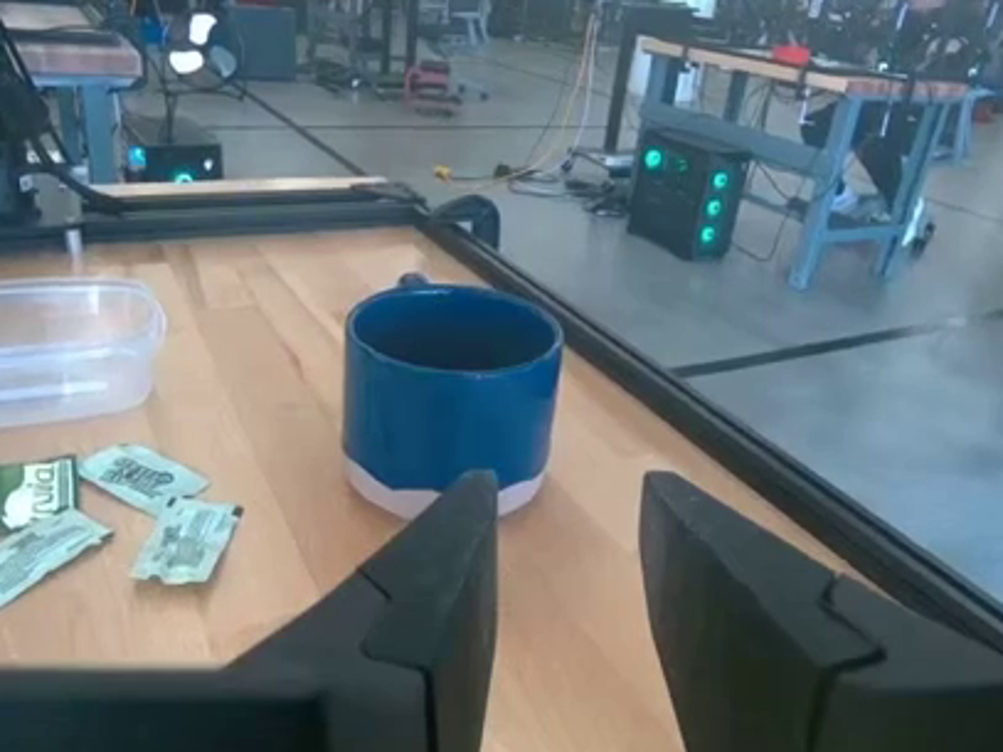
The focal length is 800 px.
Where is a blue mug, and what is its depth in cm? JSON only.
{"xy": [452, 346], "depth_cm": 41.4}
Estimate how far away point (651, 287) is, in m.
3.025
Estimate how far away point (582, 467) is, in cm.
42.3
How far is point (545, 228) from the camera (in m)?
3.578
